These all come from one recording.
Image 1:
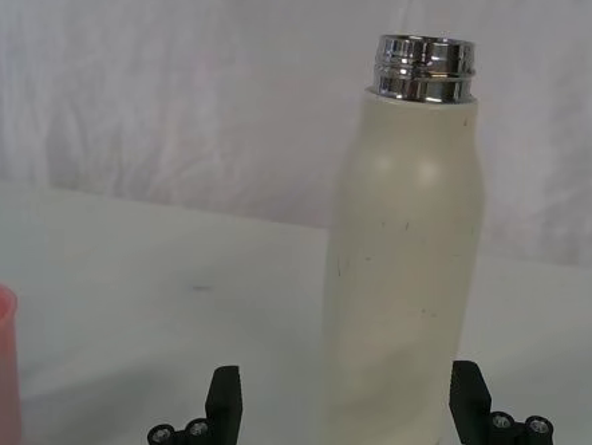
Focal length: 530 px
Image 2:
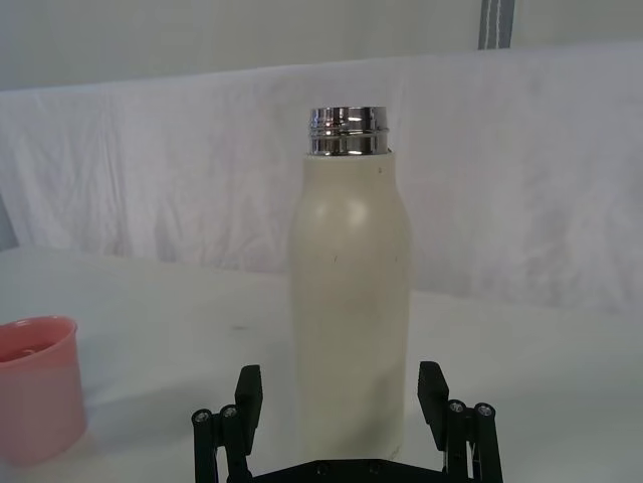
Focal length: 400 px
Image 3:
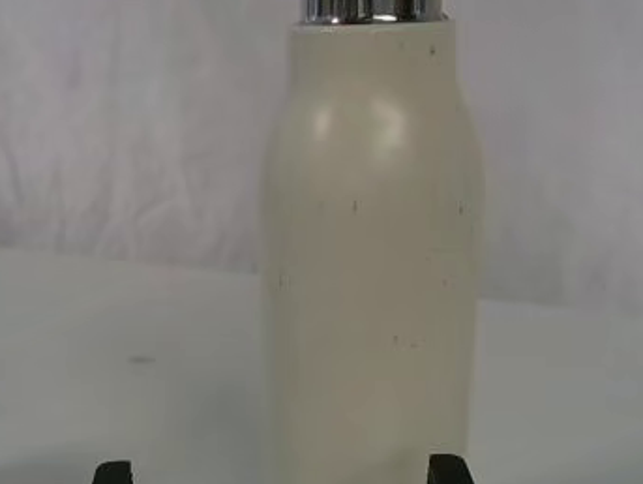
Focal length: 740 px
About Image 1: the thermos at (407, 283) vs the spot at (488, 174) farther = spot at (488, 174)
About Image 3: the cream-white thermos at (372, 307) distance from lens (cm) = 20.9
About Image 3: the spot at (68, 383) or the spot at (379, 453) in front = spot at (379, 453)
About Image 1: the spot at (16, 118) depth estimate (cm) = 72.1
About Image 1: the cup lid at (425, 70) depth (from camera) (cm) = 20.1
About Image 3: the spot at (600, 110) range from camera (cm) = 54.3
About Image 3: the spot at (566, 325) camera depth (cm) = 50.8
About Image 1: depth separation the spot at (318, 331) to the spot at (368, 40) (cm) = 15.2
